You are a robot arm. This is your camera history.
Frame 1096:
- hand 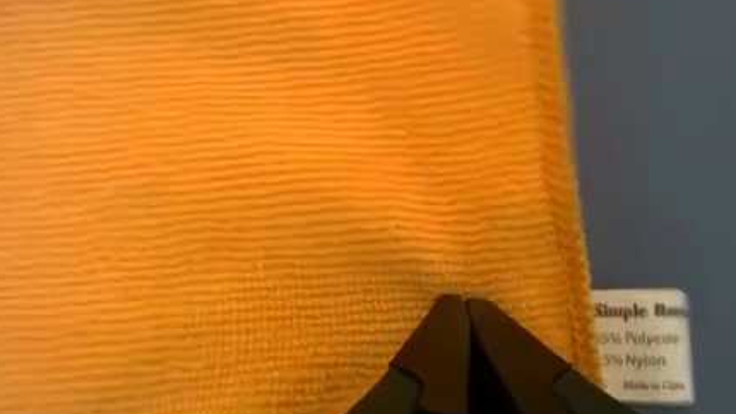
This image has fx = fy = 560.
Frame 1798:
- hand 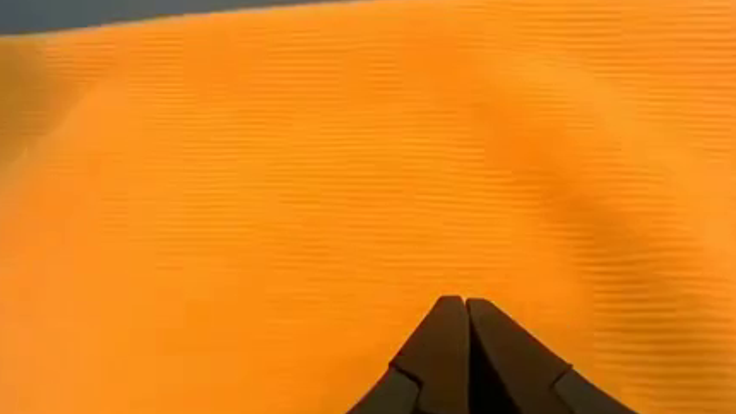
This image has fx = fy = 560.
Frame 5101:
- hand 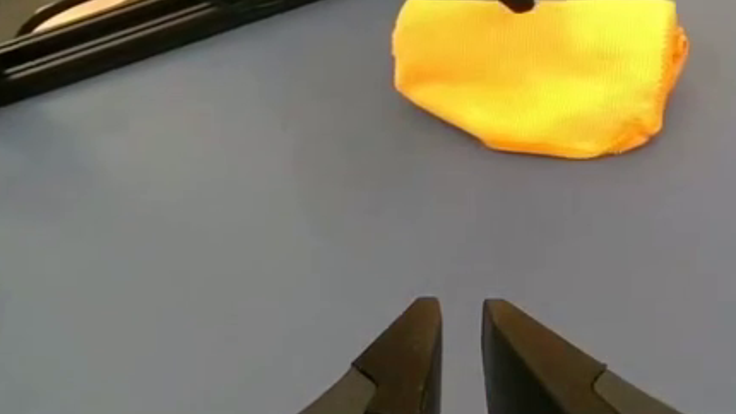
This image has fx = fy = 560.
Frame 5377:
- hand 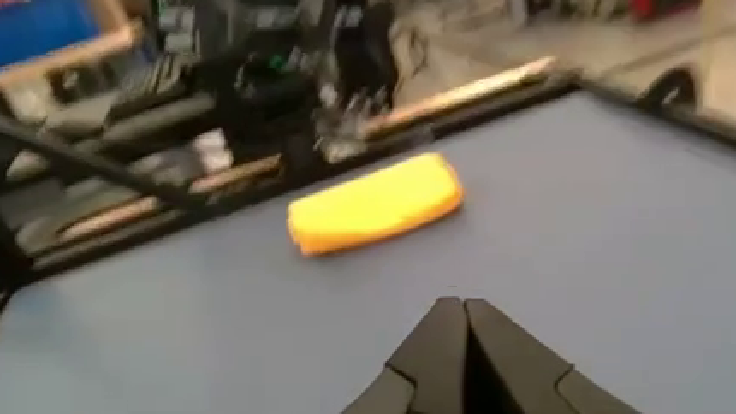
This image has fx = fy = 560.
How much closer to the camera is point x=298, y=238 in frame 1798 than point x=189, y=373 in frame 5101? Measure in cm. 13.3cm
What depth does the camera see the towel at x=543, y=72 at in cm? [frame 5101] around 31.3cm
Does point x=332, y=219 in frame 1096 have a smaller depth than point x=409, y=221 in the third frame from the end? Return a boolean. true
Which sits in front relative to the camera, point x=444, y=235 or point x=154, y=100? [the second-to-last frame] point x=444, y=235
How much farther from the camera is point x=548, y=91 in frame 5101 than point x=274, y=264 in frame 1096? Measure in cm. 19.0cm
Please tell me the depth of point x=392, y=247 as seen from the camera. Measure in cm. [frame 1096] around 11.8cm
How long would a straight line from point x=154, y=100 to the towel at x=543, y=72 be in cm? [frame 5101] around 31.3cm
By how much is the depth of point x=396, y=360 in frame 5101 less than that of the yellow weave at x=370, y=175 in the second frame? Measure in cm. 7.5cm
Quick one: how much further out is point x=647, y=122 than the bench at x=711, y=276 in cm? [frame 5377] around 26.6cm
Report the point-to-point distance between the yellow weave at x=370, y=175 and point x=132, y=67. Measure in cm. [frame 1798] around 8.7cm
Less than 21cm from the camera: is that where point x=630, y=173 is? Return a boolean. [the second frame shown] true
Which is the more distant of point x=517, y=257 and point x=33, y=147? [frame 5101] point x=33, y=147
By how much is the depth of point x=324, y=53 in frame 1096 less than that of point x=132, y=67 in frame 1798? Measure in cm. 5.0cm
